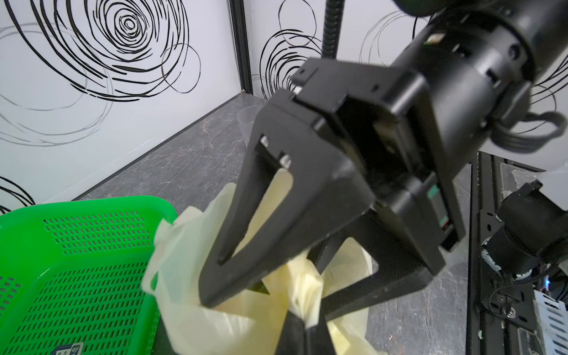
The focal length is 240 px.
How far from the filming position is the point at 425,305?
13.62 inches

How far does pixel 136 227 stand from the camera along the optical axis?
39.5cm

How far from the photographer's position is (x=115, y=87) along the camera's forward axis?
55.0cm

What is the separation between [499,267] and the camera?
0.36 m

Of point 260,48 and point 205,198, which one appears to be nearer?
point 205,198

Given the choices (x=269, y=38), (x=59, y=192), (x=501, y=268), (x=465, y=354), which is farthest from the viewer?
(x=269, y=38)

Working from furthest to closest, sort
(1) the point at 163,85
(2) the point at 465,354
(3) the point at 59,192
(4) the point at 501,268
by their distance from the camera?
(1) the point at 163,85, (3) the point at 59,192, (4) the point at 501,268, (2) the point at 465,354

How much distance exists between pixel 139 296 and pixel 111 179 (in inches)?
11.40

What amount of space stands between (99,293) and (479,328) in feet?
1.83

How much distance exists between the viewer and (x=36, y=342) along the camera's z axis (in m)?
0.34

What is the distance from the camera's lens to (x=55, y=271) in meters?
0.40

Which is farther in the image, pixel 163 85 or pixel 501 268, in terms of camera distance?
pixel 163 85

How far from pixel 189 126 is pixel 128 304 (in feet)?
1.51

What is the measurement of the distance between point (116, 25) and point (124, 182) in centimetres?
30.3

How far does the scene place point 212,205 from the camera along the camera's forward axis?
13.1cm

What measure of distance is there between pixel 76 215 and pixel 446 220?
0.46 meters

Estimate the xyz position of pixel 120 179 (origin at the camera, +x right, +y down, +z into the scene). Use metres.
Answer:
(-0.352, 0.005, 0.552)

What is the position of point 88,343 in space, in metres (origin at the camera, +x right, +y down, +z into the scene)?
(-0.250, 0.200, 0.333)

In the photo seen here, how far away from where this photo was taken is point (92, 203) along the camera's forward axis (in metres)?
0.38

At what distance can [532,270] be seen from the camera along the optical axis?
14.57 inches

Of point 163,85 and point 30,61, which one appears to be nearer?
point 30,61

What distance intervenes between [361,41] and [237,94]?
442 mm

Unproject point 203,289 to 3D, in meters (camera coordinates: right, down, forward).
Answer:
(-0.034, 0.045, 0.107)
